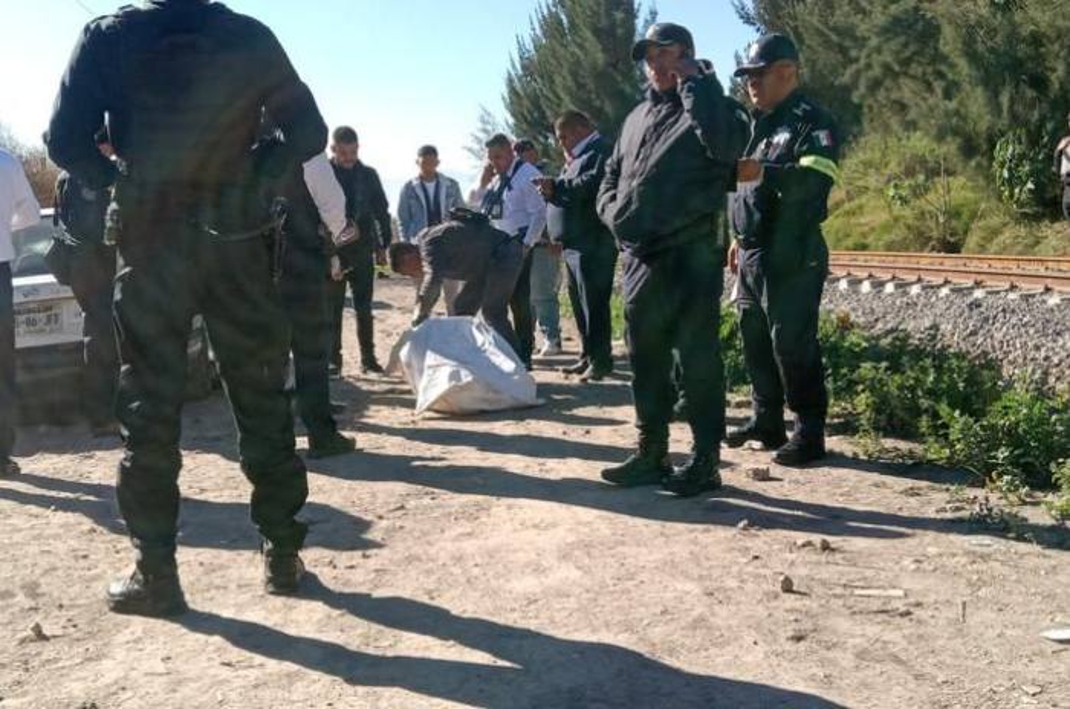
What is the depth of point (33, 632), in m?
3.719
